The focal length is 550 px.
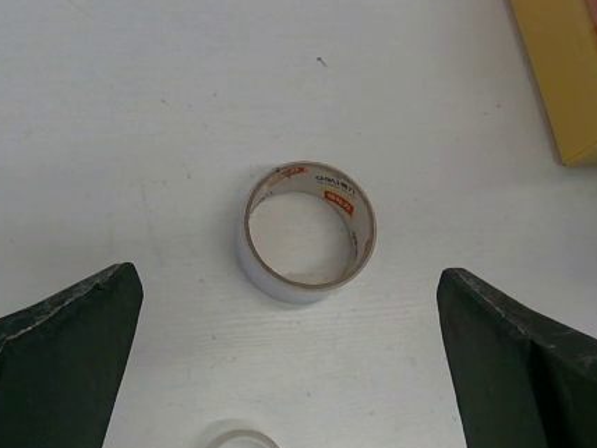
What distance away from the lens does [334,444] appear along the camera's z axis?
34.2cm

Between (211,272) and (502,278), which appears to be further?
(502,278)

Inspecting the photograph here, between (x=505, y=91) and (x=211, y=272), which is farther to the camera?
(x=505, y=91)

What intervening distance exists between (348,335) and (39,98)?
0.266m

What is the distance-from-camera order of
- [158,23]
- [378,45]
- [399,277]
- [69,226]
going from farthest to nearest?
[378,45]
[158,23]
[399,277]
[69,226]

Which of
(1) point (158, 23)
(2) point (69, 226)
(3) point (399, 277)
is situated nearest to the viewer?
(2) point (69, 226)

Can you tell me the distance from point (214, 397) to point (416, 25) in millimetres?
334

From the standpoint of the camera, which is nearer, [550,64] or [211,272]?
[211,272]

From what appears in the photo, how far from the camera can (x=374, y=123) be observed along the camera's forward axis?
1.376 ft

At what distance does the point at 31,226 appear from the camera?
0.350 metres

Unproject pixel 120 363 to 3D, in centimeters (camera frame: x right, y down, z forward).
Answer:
(-4.5, 3.5, 13.9)

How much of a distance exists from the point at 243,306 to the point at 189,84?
0.167 meters

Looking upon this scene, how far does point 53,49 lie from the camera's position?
0.390 metres

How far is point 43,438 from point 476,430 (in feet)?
0.285

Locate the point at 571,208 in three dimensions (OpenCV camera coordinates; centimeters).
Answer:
(21.6, -1.2, 42.9)

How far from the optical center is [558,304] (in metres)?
0.401

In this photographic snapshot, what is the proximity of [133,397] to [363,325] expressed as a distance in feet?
0.500

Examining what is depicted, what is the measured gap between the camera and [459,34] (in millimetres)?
462

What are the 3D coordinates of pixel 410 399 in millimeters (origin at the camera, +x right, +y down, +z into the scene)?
(74, 116, 360)

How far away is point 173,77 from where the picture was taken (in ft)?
1.313

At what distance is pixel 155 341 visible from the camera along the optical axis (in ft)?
1.123

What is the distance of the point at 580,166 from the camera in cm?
44.3

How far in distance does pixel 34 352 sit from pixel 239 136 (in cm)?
31.3
